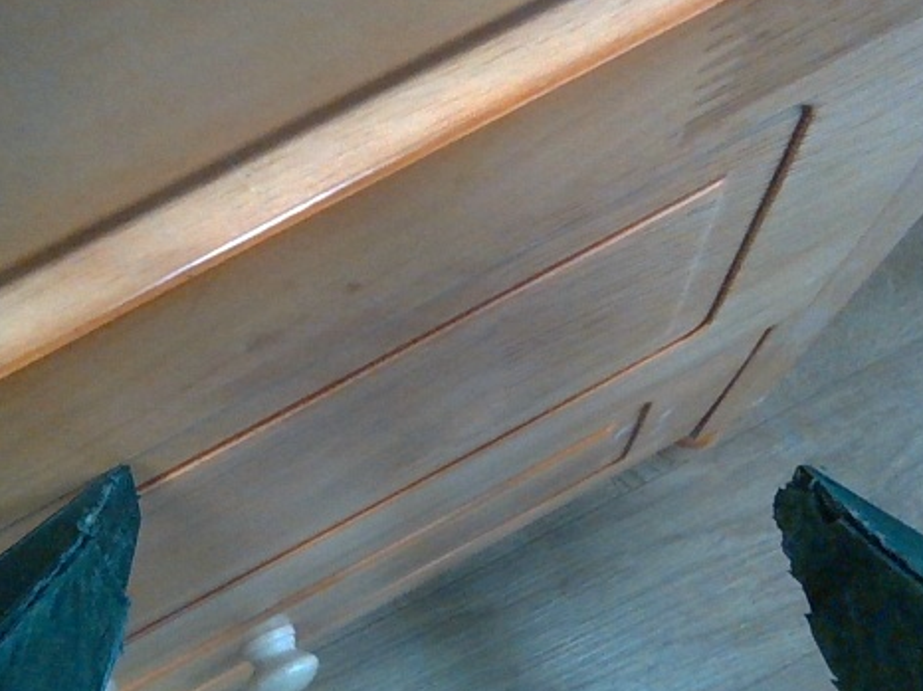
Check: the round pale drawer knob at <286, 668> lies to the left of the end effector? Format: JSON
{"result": true}
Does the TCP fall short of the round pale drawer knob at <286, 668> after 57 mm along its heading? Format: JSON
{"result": true}
